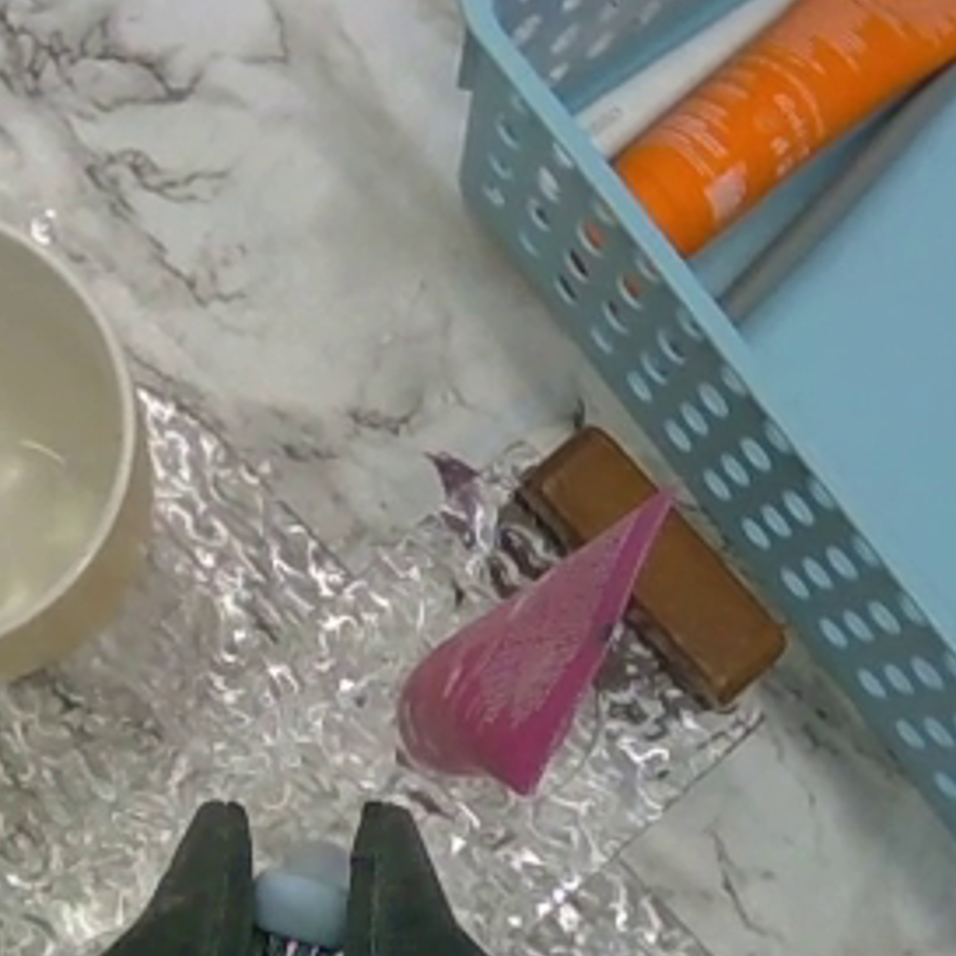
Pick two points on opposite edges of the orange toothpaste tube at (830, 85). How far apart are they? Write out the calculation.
Physical span ≈ 3.4 cm
Endpoints: (770, 21), (863, 121)
Apparent span = √((863 - 770)² + (121 - 21)²) = 137 px
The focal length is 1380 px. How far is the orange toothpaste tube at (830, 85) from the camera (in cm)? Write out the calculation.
Distance = focal length × physical span / apparent span = 1380 × 3.4 / 137 = 34.2 cm
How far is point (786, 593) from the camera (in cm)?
33.3
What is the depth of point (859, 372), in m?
0.351
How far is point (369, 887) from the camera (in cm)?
11.4
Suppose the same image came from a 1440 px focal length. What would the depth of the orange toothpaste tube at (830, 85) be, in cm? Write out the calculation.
Distance = focal length × physical span / apparent span = 1440 × 3.4 / 137 = 35.7 cm
